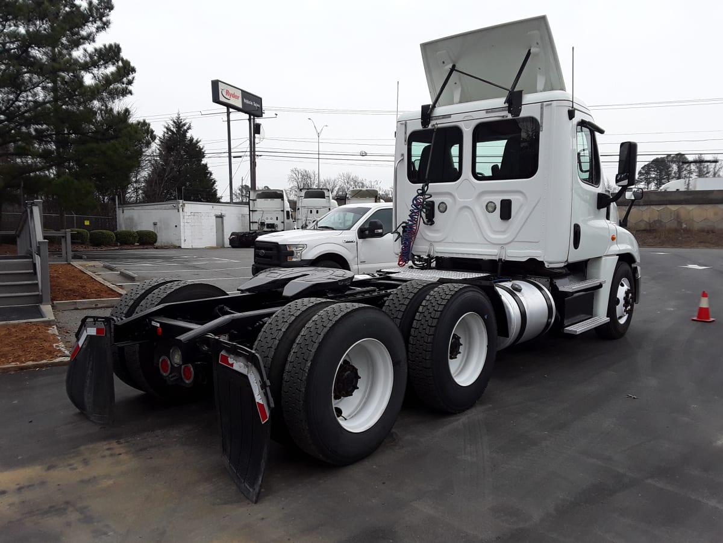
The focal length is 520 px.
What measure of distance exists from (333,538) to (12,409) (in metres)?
3.42

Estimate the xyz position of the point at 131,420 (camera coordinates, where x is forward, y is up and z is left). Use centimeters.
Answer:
(429, -123, 190)

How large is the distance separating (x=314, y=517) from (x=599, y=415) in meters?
2.78

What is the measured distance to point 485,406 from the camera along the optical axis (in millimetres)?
4664

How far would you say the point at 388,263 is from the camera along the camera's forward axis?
10.4m

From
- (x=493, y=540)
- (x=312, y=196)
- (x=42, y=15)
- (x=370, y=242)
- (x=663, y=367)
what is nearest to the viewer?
(x=493, y=540)

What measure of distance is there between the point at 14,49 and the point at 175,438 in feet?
60.7

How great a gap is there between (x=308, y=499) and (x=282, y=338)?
0.97m

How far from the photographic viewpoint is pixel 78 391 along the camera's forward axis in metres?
3.81

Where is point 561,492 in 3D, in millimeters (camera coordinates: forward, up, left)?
(3180, -1353, -1228)

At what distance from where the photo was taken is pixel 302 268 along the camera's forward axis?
194 inches

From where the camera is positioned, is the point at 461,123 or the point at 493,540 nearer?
the point at 493,540

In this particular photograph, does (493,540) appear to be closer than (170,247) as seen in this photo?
Yes

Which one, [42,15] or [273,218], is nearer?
[42,15]

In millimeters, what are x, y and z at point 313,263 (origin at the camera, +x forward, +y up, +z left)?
(9539, 138, 881)

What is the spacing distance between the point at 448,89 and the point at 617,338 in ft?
13.2

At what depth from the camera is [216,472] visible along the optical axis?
341cm

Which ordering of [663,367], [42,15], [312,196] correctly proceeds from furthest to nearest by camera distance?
[312,196] → [42,15] → [663,367]

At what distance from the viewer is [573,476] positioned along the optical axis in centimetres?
338

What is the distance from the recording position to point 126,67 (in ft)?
63.9

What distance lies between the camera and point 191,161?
192ft

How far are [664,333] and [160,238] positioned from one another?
30869 mm

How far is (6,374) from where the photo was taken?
5488 mm
